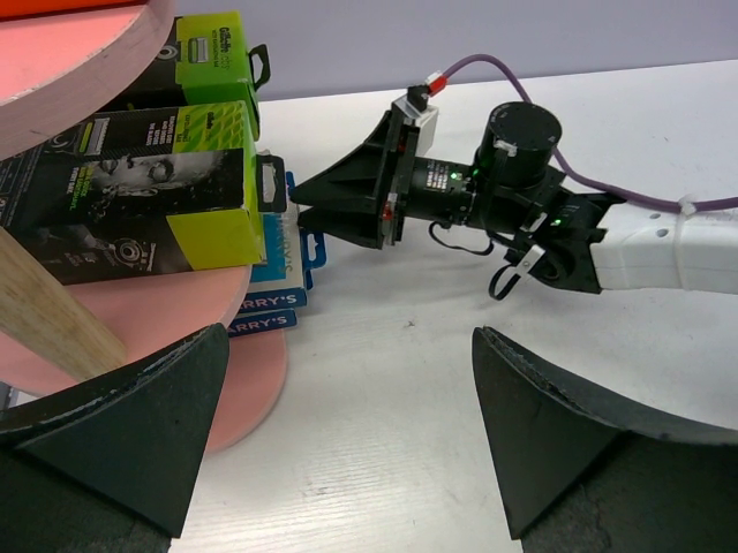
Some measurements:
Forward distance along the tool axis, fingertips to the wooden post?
Around 0.027 meters
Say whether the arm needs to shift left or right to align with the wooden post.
Left
